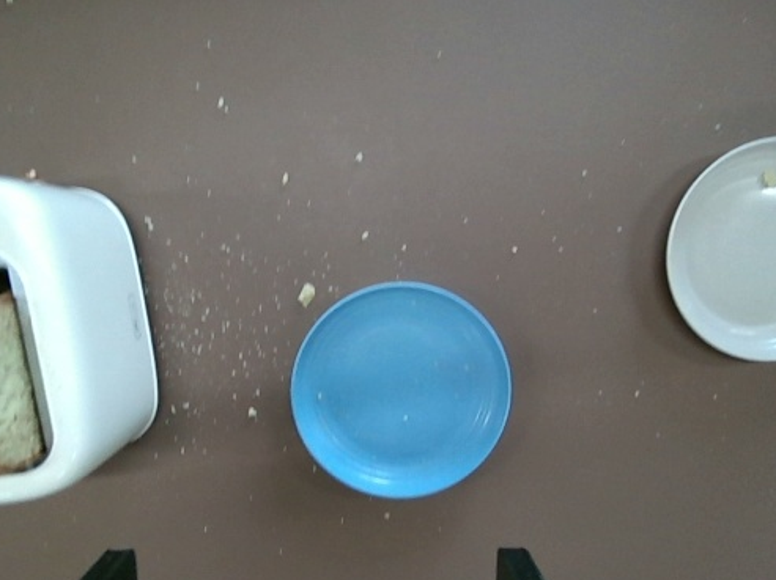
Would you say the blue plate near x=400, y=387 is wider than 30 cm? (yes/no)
No
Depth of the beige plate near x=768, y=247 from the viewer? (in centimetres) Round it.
The beige plate near x=768, y=247 sits about 55 cm away.
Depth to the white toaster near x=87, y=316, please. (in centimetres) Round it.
Estimated at 43 cm.
